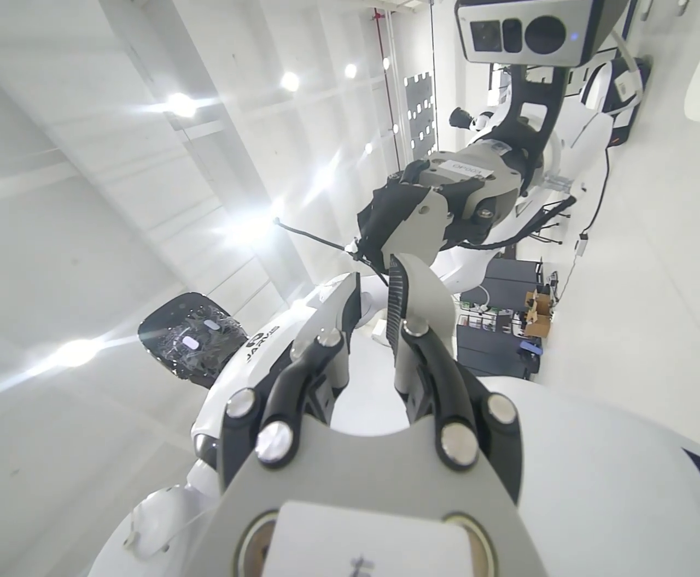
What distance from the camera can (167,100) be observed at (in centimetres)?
356.2

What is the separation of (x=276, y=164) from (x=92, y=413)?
182.42 inches

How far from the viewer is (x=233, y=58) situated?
12.785 feet

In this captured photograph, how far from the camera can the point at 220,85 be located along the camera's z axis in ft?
12.536

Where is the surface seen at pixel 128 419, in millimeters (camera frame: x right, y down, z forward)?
(-3547, 2197, 3570)

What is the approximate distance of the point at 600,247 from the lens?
2416mm

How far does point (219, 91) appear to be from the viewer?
383.1cm

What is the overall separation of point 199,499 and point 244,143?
5.003 m

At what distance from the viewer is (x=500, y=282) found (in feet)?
15.399

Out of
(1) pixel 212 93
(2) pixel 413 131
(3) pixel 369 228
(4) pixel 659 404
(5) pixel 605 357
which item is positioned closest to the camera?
(3) pixel 369 228

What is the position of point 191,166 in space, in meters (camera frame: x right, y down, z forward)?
(-2.827, -1.626, 3.841)

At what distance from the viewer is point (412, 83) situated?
6.538 m

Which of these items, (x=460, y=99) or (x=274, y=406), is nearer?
(x=274, y=406)

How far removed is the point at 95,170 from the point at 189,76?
1.939 m

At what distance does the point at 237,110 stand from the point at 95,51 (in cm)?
158.6

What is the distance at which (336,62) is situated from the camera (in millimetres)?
5342

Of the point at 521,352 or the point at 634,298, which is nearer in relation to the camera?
the point at 634,298
